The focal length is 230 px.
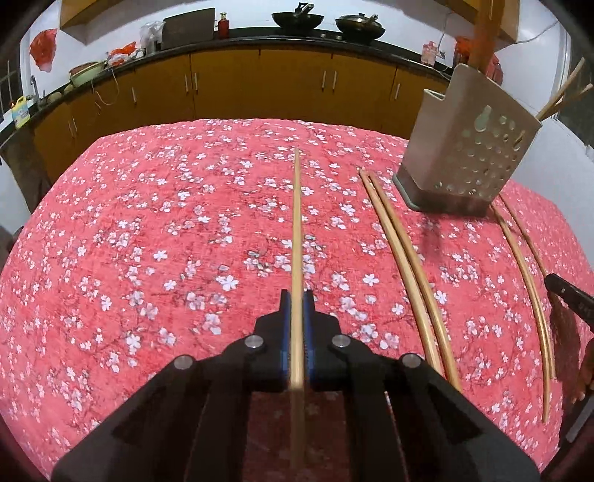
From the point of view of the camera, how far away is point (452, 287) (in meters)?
0.143

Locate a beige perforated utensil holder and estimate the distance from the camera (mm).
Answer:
(471,155), 145 mm

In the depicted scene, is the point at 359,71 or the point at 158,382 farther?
the point at 359,71

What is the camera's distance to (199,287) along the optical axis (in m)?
0.130

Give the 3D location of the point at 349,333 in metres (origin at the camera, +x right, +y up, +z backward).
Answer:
(0.030, -0.052, -0.120)

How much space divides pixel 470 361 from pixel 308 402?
114mm

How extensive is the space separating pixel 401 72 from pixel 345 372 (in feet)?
4.756

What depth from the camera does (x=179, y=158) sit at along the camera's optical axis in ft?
0.723

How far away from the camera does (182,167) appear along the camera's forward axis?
0.209 m

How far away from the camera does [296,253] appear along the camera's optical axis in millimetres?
143

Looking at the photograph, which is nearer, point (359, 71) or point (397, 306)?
point (397, 306)

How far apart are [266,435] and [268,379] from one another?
54mm

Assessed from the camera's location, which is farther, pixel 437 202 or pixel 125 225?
pixel 437 202

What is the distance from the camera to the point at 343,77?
3.246ft

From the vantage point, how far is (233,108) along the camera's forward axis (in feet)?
3.644

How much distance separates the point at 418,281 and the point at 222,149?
23.2 cm

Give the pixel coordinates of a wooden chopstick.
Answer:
(297, 230)

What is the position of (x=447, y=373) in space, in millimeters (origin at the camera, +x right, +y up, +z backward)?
(94, -81, -100)

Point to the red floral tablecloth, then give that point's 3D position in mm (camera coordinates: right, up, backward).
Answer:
(148, 240), at (-112, 1, -147)

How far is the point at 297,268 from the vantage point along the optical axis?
135 millimetres
